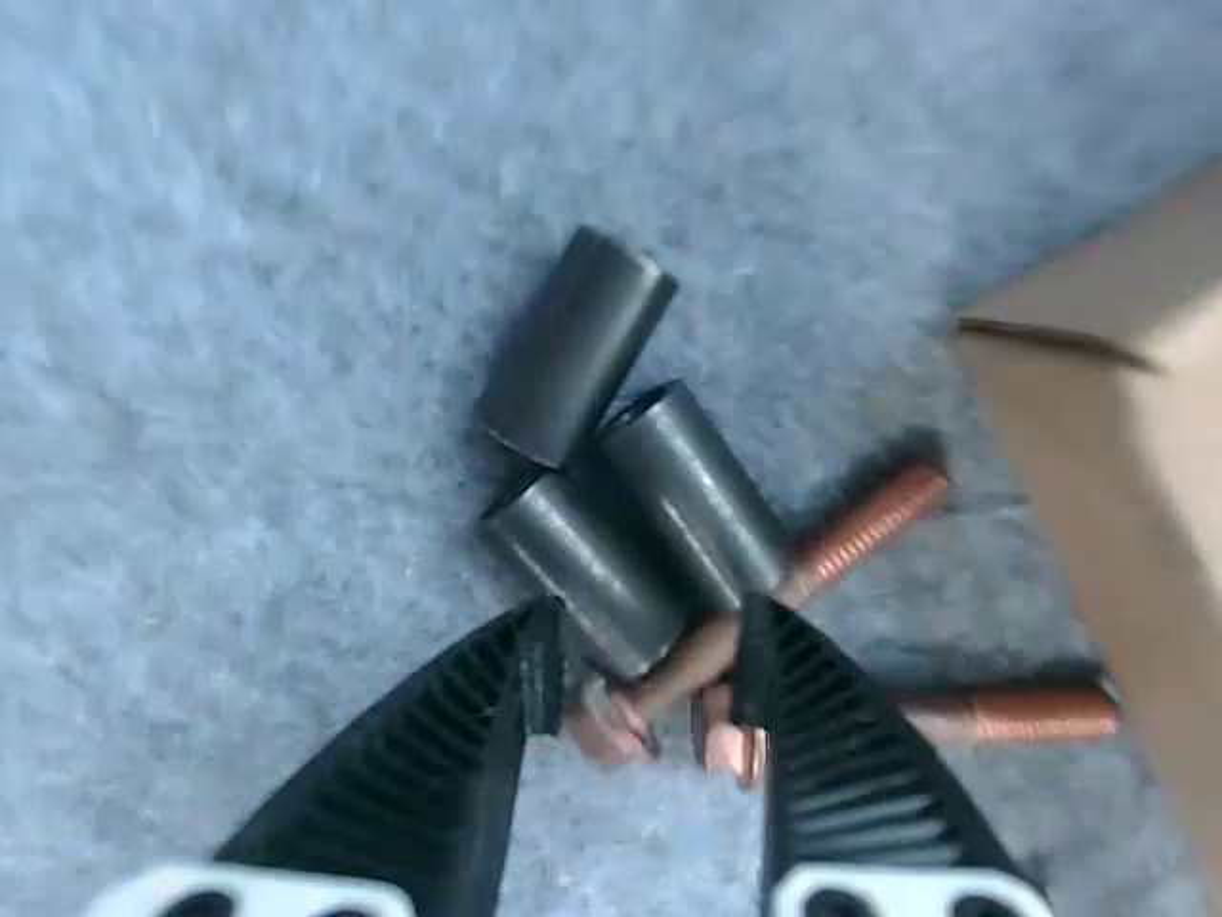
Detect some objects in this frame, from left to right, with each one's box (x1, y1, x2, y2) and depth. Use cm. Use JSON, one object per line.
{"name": "black metal tube", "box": [477, 227, 678, 468], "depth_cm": 12.5}
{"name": "black metal tube", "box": [483, 472, 693, 680], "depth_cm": 13.2}
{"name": "copper bolt", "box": [571, 464, 949, 768], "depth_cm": 13.7}
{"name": "black metal tube", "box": [600, 380, 790, 613], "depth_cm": 13.1}
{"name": "copper bolt", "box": [691, 684, 1121, 789], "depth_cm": 14.9}
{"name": "cardboard box", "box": [953, 168, 1222, 906], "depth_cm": 10.0}

